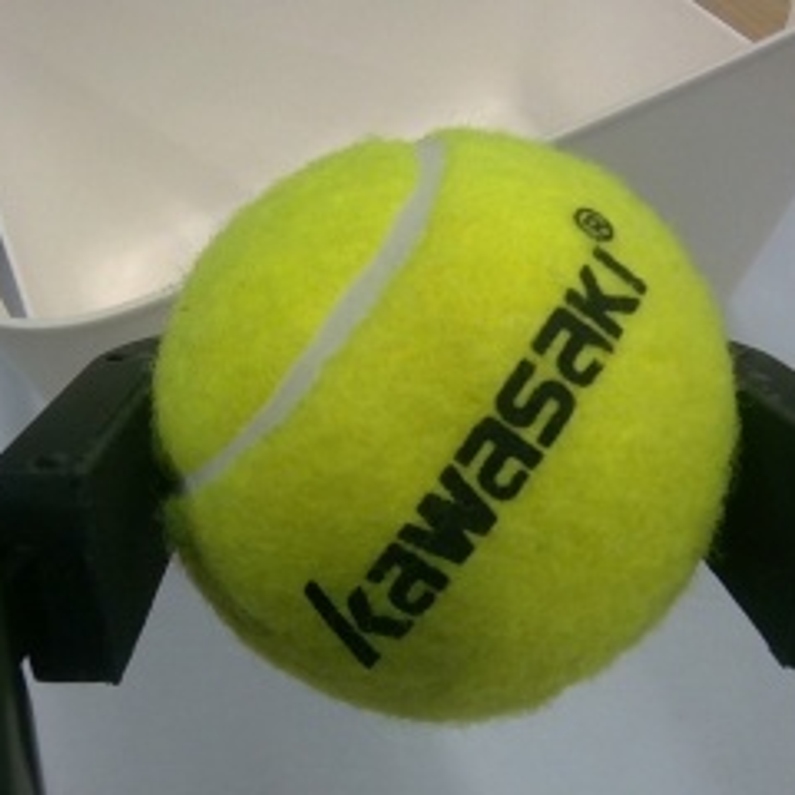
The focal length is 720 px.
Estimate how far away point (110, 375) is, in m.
0.092
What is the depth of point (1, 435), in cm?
29.3
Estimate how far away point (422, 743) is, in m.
0.219
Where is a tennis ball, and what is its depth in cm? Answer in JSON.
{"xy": [445, 422], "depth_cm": 6.7}
